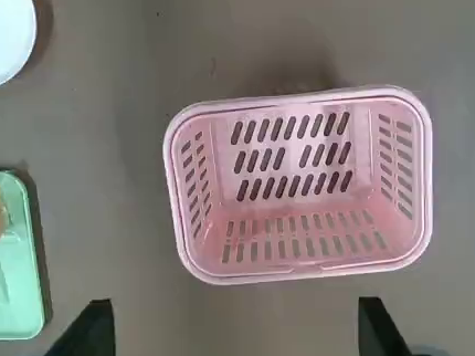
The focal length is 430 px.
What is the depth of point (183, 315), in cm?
65.1
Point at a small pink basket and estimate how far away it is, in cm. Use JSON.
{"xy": [304, 185], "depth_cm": 60.6}
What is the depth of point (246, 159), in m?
0.598
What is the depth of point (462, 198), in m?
0.605
